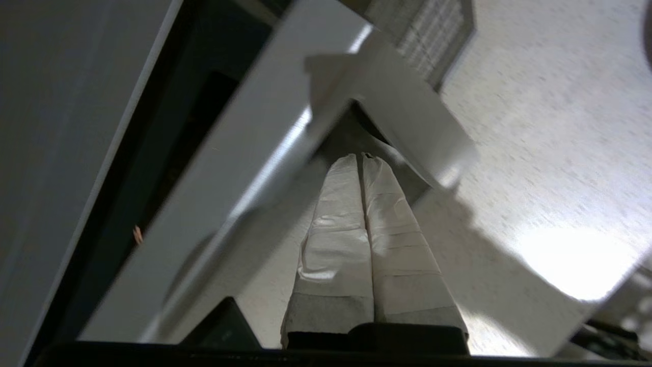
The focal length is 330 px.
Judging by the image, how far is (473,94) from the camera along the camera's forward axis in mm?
325

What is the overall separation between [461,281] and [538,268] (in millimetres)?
69

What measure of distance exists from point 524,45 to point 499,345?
0.935ft

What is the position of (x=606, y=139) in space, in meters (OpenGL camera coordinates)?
(0.238, 0.038, -0.277)

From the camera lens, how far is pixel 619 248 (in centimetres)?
27.0

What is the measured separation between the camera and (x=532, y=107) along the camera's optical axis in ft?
0.992

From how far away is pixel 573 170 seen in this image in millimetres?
286

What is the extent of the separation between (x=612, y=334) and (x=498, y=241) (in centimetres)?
73.4

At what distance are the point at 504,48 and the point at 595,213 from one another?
0.171m

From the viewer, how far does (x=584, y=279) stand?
0.280m

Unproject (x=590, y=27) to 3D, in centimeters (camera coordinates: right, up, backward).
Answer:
(23.1, 13.7, -28.4)

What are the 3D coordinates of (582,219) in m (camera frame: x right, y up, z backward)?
(0.222, -0.031, -0.282)

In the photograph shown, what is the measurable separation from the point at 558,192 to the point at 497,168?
53 millimetres

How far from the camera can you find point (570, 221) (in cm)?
28.6

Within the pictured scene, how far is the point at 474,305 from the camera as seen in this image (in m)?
0.318

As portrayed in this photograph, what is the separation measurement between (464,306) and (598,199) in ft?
0.495

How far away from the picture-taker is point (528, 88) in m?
0.304

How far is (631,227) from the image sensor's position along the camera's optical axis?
0.877 feet
